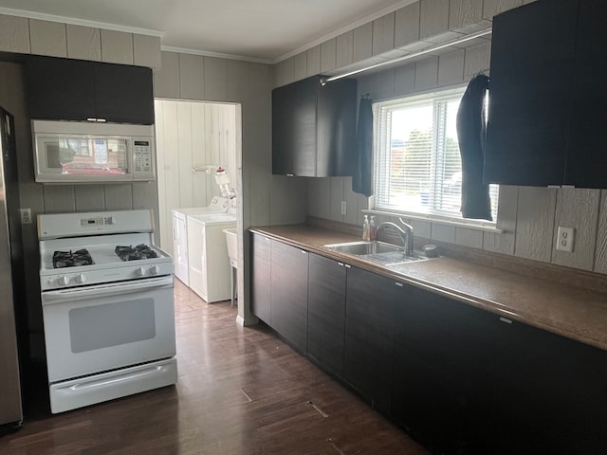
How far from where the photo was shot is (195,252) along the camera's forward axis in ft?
16.0

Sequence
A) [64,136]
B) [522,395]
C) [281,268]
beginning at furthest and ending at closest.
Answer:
[281,268], [64,136], [522,395]

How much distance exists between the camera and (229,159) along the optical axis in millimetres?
5625

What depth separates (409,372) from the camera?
2.25m

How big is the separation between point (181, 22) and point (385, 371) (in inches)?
99.6

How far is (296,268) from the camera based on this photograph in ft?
10.5

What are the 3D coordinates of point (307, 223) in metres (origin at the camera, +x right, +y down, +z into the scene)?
(0.04, -0.04, 4.14)

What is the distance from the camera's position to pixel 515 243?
2.32 m

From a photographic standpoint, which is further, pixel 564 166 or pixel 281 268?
pixel 281 268

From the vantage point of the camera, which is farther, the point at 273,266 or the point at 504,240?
the point at 273,266

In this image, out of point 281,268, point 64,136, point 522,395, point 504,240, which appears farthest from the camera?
point 281,268

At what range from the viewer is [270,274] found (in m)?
3.62

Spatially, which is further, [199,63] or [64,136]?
[199,63]

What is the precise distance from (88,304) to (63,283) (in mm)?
195

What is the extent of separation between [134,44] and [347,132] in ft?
5.39

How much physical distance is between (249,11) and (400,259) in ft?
5.95

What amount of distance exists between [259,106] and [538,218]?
8.30ft

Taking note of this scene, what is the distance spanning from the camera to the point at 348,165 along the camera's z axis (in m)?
3.36

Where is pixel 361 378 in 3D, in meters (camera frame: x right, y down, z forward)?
(0.35, 0.91, 2.62)

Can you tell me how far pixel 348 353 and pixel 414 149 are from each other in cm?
145

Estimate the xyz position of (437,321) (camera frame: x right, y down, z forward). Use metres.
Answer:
(0.63, 0.44, 2.04)

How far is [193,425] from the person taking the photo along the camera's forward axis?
8.09 feet

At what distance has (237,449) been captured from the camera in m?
2.25
